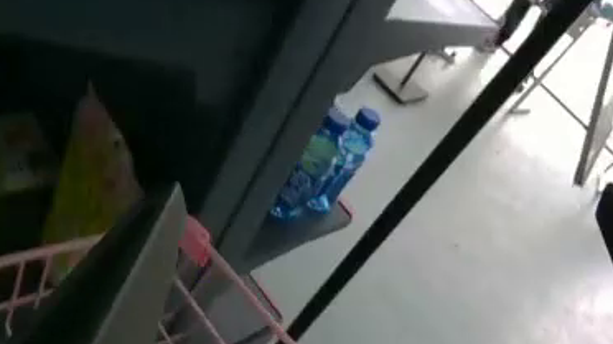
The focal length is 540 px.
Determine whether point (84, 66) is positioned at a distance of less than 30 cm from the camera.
no
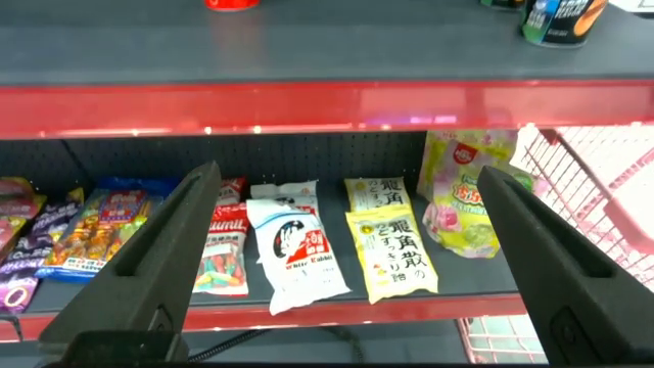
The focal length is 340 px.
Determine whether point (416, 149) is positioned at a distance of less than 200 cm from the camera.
yes
